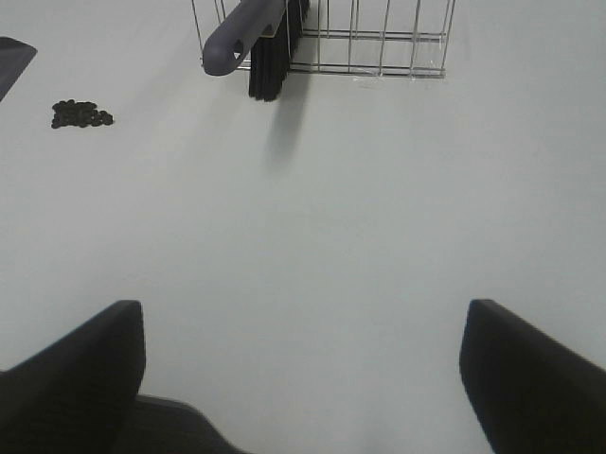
For the fingertips to be even with the brush handle at pixel column 256, row 18, the arm must advance 37.0 cm.
Before approaching the brush handle at pixel column 256, row 18, the arm must first move 3.6 cm left and 8.1 cm up.
